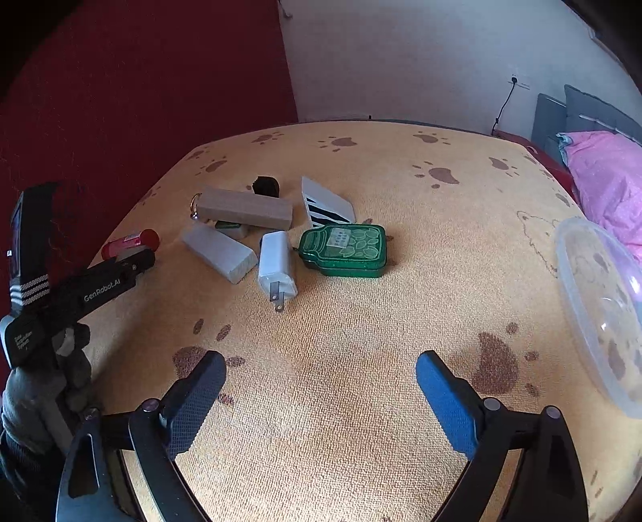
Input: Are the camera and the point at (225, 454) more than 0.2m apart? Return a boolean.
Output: False
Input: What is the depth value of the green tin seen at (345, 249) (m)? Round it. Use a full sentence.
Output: The picture puts the green tin seen at (345, 249) at a depth of 0.18m.
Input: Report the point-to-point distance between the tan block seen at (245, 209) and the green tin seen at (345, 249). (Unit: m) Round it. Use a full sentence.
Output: The direct distance between the tan block seen at (245, 209) and the green tin seen at (345, 249) works out to 0.10m.
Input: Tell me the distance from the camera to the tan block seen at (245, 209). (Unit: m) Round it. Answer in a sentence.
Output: The distance from the camera to the tan block seen at (245, 209) comes out to 0.21m.
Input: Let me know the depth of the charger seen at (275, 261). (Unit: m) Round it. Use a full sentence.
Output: The camera is separated from the charger seen at (275, 261) by 0.16m.
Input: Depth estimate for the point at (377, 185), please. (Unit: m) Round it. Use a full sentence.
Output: From the viewpoint of this photo, the point at (377, 185) is 0.26m away.
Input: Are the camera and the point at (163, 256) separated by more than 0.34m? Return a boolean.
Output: False
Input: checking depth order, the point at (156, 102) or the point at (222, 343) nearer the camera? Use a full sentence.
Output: Comparing how far the point at (156, 102) and the point at (222, 343) are from the camera, the nearer is the point at (222, 343).
